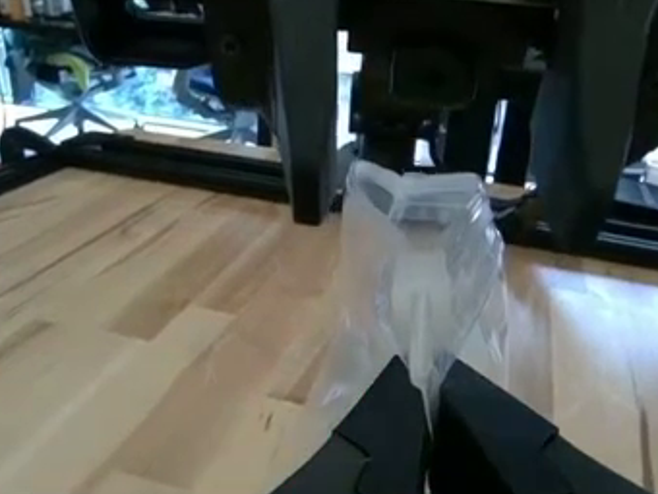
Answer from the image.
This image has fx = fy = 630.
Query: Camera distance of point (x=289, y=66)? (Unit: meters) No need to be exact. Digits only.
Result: 0.12
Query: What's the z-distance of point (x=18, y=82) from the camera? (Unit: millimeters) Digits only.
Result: 3474
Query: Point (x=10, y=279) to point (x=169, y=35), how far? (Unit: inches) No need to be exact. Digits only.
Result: 16
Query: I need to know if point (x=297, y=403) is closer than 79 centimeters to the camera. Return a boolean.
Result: True
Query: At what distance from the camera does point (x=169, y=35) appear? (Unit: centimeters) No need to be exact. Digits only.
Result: 17
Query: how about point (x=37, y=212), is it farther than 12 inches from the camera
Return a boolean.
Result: True
